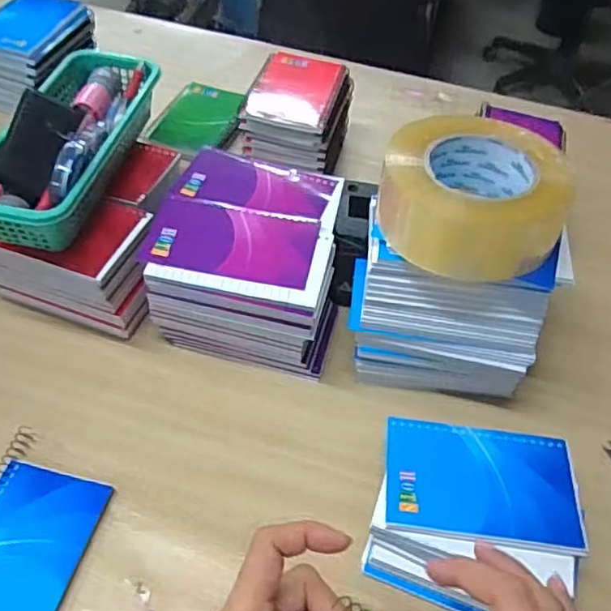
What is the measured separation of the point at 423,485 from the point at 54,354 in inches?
12.89

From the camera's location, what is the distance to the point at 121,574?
402 millimetres

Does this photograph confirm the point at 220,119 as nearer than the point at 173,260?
No

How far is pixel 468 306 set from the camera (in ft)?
1.48

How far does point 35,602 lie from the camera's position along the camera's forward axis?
38.5cm

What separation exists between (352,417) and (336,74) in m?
0.41

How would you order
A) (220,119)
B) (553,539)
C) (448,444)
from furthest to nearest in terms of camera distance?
(220,119), (448,444), (553,539)

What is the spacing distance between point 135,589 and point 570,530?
28.9 centimetres

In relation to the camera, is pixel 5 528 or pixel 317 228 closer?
pixel 5 528

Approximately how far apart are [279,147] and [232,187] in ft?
0.44

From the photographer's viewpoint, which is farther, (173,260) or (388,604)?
(173,260)

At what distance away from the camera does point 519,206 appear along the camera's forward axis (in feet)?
1.34

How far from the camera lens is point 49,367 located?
1.696 ft

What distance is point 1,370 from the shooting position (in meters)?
0.51

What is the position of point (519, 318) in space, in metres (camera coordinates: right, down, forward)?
(0.158, 0.010, 0.449)

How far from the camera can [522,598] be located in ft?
0.89

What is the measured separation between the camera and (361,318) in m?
0.47

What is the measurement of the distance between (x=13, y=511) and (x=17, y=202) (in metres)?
0.23

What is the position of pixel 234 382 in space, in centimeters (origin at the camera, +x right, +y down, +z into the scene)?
(-6.0, 6.5, 51.3)

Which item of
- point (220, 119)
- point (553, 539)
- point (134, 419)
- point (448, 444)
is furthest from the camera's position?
point (220, 119)

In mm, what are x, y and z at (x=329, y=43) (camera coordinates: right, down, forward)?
(96, -1051, 2443)

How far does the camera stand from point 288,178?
54.6 cm

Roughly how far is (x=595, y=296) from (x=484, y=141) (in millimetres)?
244
